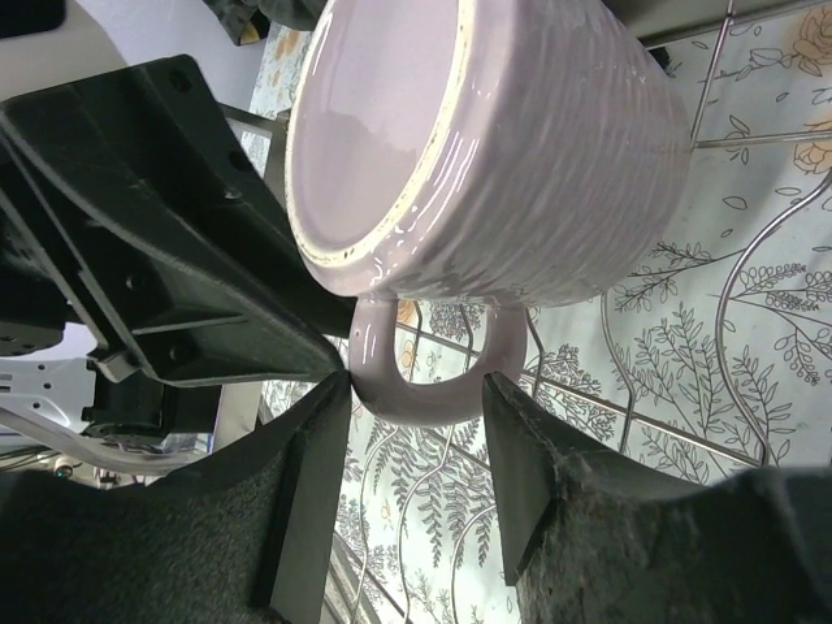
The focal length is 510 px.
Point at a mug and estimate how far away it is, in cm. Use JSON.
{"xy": [489, 150], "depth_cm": 9.5}
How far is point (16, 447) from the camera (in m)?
0.75
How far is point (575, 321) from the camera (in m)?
0.23
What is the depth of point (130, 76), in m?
0.17
